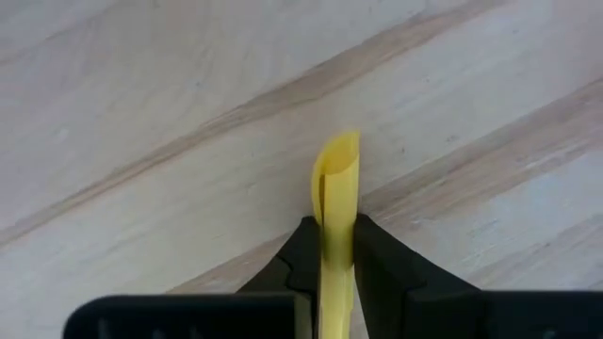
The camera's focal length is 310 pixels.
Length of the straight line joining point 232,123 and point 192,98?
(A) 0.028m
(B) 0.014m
(B) 0.014m
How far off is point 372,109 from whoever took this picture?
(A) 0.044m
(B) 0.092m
(B) 0.092m
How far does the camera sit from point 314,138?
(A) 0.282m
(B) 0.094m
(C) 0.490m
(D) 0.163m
(B) 0.094m
